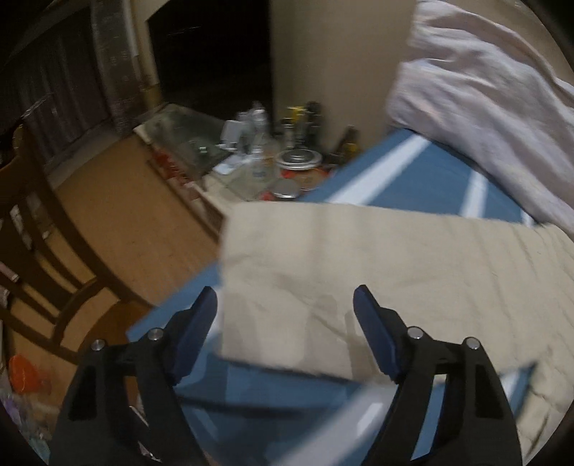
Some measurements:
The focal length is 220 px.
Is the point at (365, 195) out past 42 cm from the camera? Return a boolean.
false
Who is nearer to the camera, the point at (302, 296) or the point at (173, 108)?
the point at (302, 296)
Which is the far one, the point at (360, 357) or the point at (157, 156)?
the point at (157, 156)
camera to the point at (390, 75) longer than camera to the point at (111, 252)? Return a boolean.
false
